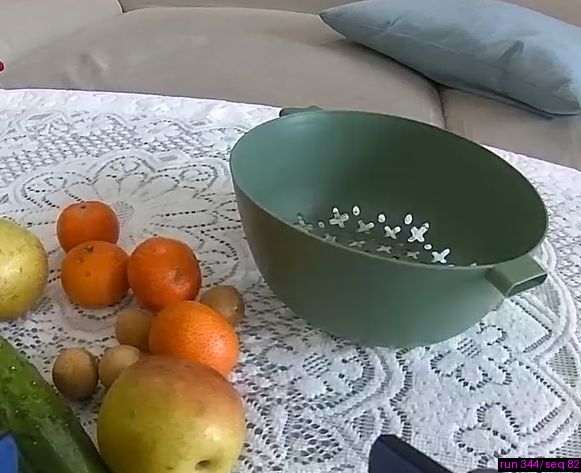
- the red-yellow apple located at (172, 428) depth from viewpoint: 19.2 centimetres.
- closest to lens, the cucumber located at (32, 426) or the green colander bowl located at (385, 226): The cucumber.
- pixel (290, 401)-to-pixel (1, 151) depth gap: 23.2 centimetres.
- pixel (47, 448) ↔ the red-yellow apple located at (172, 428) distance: 5.6 centimetres.
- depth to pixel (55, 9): 105.4 centimetres.
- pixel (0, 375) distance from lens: 21.9 centimetres.
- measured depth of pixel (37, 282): 29.3 centimetres.
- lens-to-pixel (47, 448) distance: 19.4 centimetres.
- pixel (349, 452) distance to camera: 25.1 centimetres.
